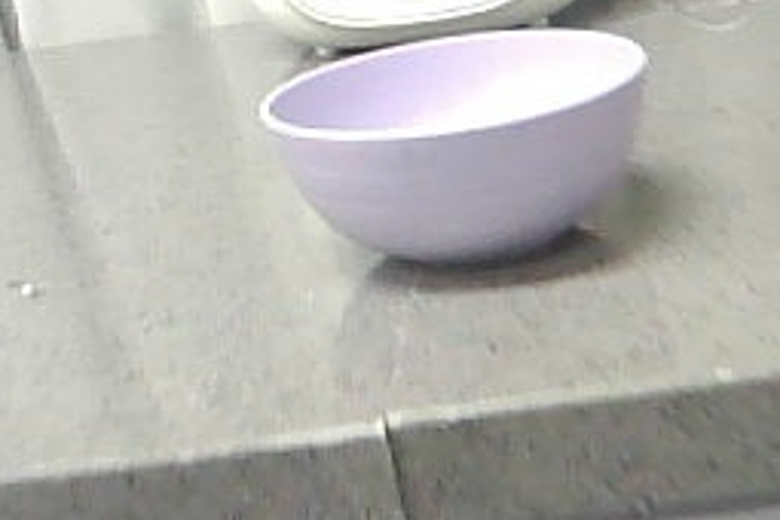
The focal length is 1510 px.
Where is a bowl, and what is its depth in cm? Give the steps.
Pixel: (469, 148)
Edge pixels: (292, 170), (635, 127)
Size in pixels = sqrt((635 - 292)^2 + (170 - 127)^2) = 346 px
Actual size ≈ 11.5 cm
Distance = focal length * actual size / size in pixels = 1510 * 11.5 / 346 = 50.2 cm
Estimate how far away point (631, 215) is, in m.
0.56
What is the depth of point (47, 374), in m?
0.49
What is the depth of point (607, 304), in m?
0.48
